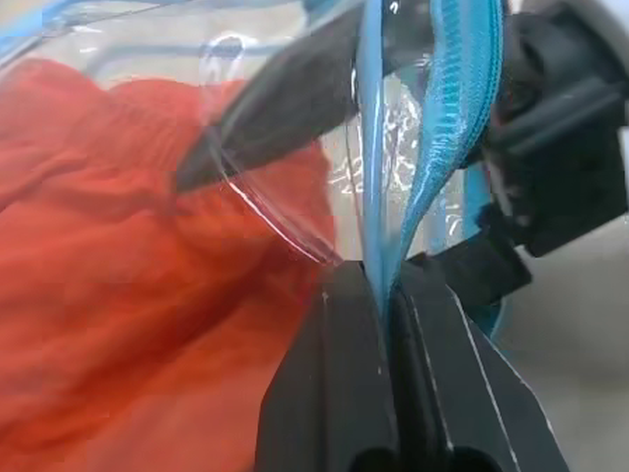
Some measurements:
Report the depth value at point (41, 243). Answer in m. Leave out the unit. 0.165
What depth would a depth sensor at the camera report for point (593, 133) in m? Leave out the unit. 0.129
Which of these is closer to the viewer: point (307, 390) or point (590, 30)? point (307, 390)
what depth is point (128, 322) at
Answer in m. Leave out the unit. 0.148
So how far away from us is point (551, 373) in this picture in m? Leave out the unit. 0.187
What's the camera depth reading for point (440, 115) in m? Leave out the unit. 0.103
